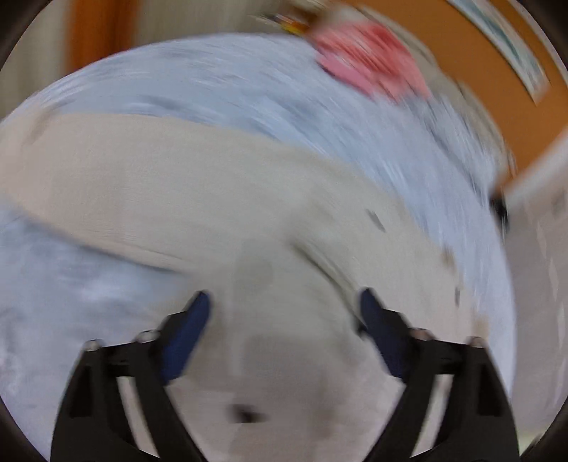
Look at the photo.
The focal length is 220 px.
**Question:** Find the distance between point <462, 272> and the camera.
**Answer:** Its depth is about 340 mm.

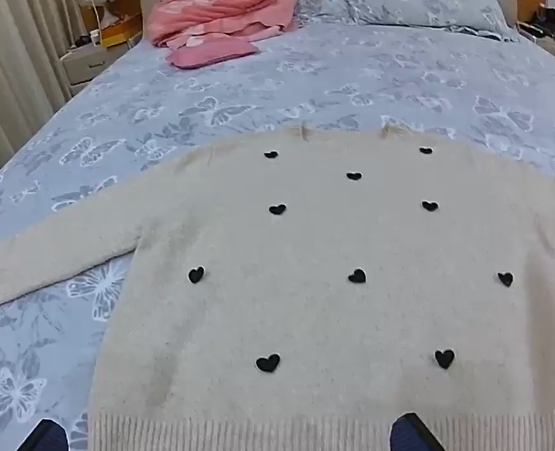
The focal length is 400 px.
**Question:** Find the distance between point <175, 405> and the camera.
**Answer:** Its depth is about 291 mm.

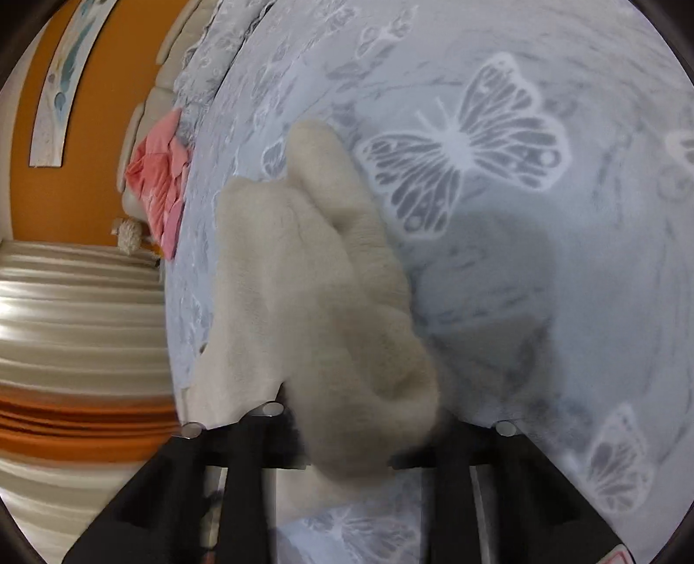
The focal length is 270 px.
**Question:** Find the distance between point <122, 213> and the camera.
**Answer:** Its depth is about 1575 mm.

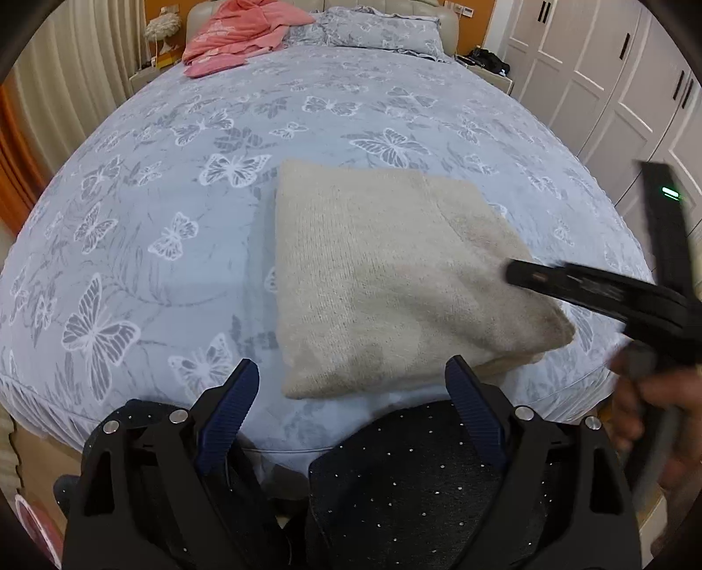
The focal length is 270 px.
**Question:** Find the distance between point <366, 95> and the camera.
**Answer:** Its depth is about 562 mm.

